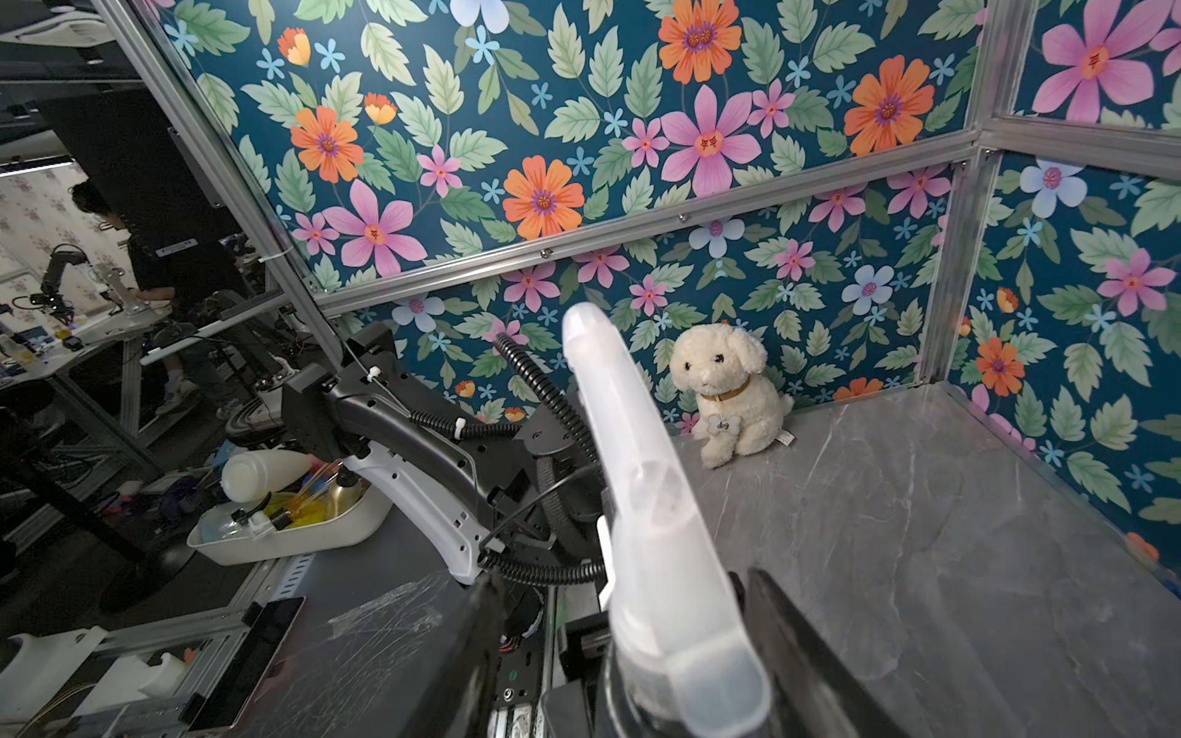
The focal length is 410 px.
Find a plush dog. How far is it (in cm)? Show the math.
Position in the image: (719, 357)
Edges: (708, 324), (755, 452)
Size in the image = √((755 - 708)² + (452 - 324)²) = 136 px
True size ≈ 21.8 cm
Distance = focal length · true size / size in the image = 410 · 21.8 / 136 = 65.7 cm
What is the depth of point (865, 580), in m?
0.530
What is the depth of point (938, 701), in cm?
42.4
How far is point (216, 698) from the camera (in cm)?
59.2
